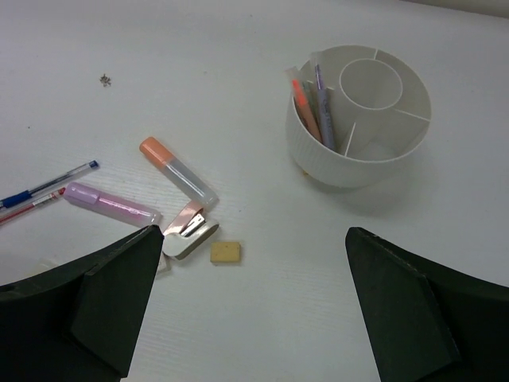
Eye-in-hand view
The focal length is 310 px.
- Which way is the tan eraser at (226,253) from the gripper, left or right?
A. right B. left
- B.
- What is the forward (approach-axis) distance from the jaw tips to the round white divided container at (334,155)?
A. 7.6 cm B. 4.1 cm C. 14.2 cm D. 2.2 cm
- C.
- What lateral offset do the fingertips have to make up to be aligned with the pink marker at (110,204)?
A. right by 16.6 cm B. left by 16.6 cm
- B.
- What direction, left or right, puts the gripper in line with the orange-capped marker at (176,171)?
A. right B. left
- B.
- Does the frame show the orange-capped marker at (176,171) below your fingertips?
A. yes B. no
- B.
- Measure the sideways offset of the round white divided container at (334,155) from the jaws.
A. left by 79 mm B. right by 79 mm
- B.
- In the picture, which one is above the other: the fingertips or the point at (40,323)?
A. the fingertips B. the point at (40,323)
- A.
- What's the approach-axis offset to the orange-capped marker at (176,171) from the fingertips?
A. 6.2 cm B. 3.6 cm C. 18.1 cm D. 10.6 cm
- C.
